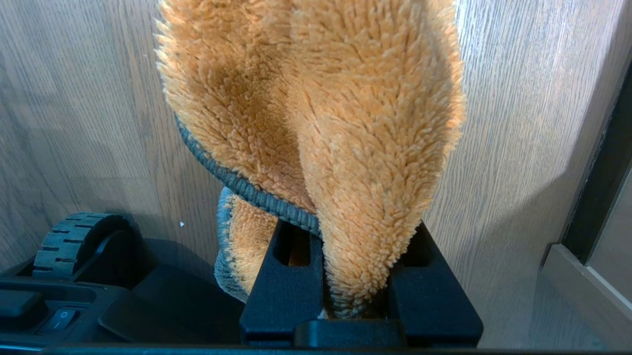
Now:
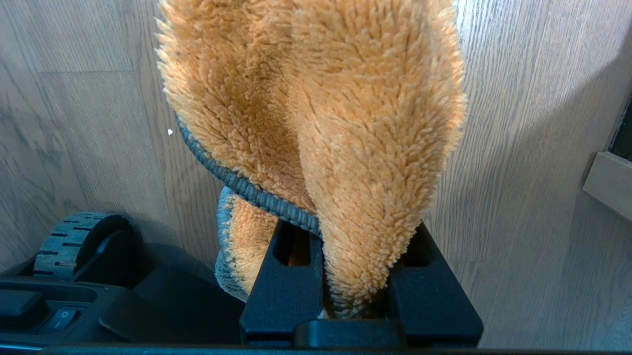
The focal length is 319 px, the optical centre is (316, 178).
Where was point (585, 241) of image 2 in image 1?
[548, 309]
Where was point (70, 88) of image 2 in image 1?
[95, 189]
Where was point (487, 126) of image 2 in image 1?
[457, 224]
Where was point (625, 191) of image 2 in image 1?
[572, 284]
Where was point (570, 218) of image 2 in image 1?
[533, 291]
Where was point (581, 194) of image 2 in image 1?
[542, 273]
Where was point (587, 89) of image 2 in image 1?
[542, 195]
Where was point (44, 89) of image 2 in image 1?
[72, 190]
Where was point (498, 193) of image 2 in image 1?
[468, 273]
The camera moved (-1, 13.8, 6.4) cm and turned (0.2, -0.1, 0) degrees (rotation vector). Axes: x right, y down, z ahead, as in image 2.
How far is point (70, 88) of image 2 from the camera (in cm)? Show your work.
Match in image 1: (95, 189)
Lens distortion: small
With the camera's turn undone = (95, 189) rotated by (-0.2, 0.1, 0) degrees = (96, 190)
Parallax in y = 190 − 88 = 102 px
Pixels from centre = 190 − 178 = 12 px
Depth = (focal length × move down − pixels from centre × move ahead) / parallax = (319 × 13.8 − 12 × 6.4) / 102 = (4402.2 − 76.8) / 102 = 4325.4 / 102 = 42.4 cm
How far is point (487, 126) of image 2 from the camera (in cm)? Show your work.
Match in image 1: (457, 224)
Lens distortion: small
With the camera's turn undone = (457, 224) rotated by (-0.2, 0.1, 0) degrees = (458, 225)
Parallax in y = 225 − 126 = 99 px
Pixels from centre = 225 − 178 = 47 px
Depth = (focal length × move down − pixels from centre × move ahead) / parallax = (319 × 13.8 − 47 × 6.4) / 99 = (4402.2 − 300.8) / 99 = 4101.4 / 99 = 41.4 cm
